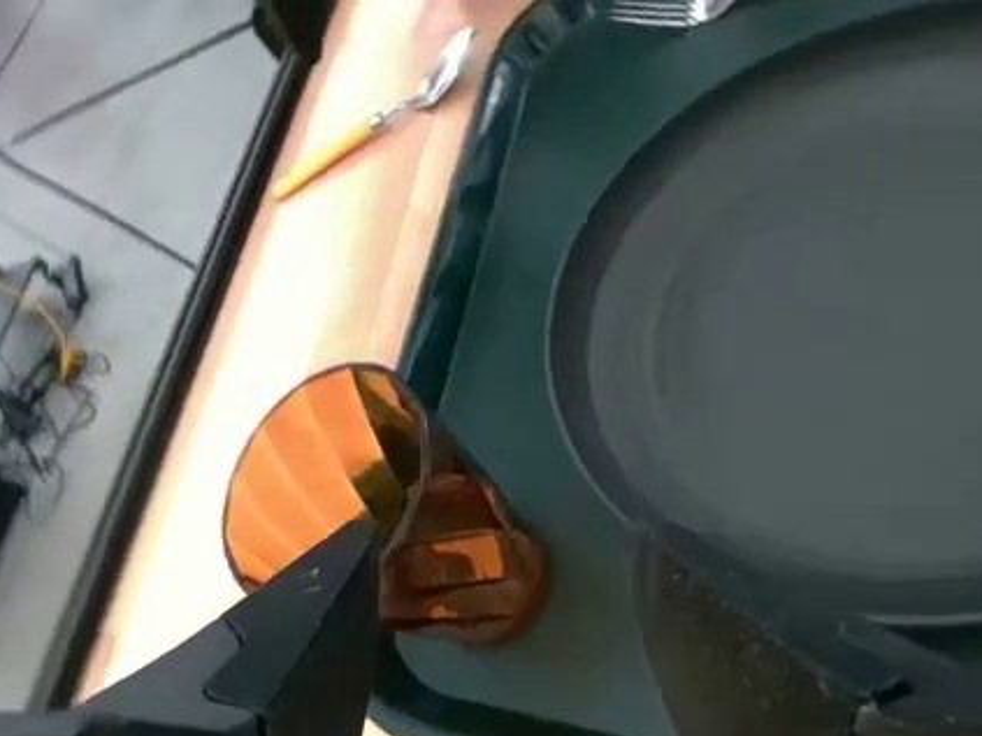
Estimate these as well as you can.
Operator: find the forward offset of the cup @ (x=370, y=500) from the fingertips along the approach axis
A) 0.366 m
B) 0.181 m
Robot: B
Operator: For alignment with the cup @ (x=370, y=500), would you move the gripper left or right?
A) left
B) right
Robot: A
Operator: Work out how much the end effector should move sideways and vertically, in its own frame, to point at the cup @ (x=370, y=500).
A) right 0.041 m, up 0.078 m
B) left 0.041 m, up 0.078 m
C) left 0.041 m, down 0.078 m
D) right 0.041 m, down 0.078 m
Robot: C
